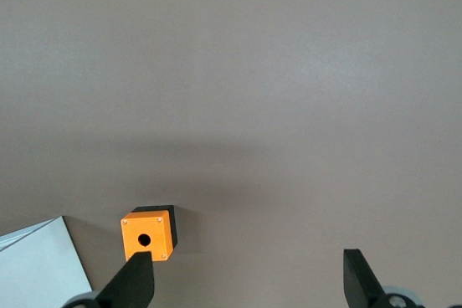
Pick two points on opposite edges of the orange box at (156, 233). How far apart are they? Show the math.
Actual size ≈ 8.9 cm
Edges: (122, 233), (176, 233)
Size in the image = 176 - 122 = 54 px
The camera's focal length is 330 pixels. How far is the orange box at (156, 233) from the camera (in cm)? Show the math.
Depth = focal length × actual size / size in the image = 330 × 8.9 / 54 = 54.4 cm
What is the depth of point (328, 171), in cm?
59.1
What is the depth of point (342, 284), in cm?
61.8
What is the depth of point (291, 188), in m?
0.595
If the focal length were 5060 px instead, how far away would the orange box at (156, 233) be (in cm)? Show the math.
Depth = focal length × actual size / size in the image = 5060 × 8.9 / 54 = 834.0 cm
